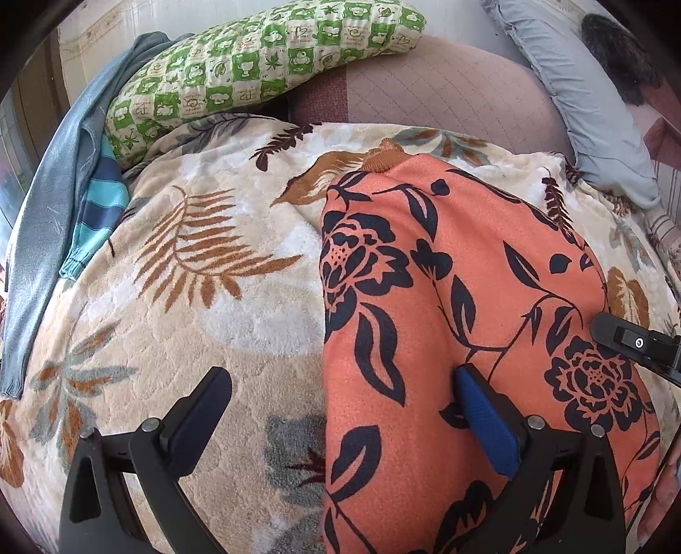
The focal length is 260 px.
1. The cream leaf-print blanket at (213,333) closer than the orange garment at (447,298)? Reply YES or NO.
NO
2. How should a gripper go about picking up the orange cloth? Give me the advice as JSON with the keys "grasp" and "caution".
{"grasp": "pinch a fold or edge of the cloth between the jaws and lift slowly", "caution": "avoid catching the blanket underneath along with it"}
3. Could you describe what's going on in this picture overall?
Black gripper jaws with blue pads reach over a soft, padded surface covered by a patterned blanket, where a piece of printed cloth is laid out. Pillows or cushions are gathered towards the back, and some grey and striped blue fabric hangs at the left.
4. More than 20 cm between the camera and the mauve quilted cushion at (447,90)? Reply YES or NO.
YES
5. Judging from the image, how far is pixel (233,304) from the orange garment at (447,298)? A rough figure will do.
13 cm
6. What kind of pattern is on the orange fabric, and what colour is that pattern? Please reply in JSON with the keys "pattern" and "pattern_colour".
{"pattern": "flowers with leafy stems", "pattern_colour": "black"}
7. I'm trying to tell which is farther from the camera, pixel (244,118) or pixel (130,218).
Pixel (244,118)
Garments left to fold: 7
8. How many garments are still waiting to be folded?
There are 7 garments left to fold.
